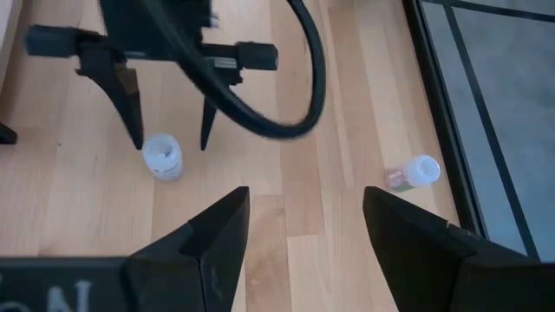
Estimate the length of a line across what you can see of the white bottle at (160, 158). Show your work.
Physical size ~ 3.1 cm
Edge pixels: (146, 164), (180, 151)
Apparent size = sqrt((180 - 146)**2 + (164 - 151)**2) = 36 px
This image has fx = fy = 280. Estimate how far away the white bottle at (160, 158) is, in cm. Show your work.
Distance = focal length * physical size / apparent size = 280 * 3.1 / 36 = 24.1 cm
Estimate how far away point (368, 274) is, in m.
0.324
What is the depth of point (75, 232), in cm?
26.2
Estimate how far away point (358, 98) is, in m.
0.404
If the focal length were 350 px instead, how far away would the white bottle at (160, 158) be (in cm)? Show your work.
Distance = focal length * physical size / apparent size = 350 * 3.1 / 36 = 30.1 cm
